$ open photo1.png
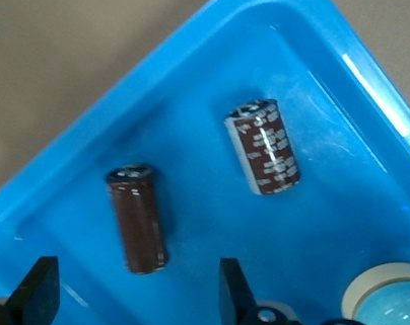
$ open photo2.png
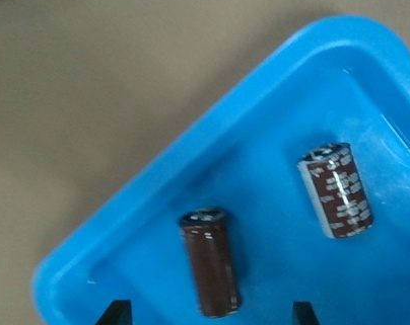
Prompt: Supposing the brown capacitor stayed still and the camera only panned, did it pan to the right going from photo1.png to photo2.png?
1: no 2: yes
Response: 1

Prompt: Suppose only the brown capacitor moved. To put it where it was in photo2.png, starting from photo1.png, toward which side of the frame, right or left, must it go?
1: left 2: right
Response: 2

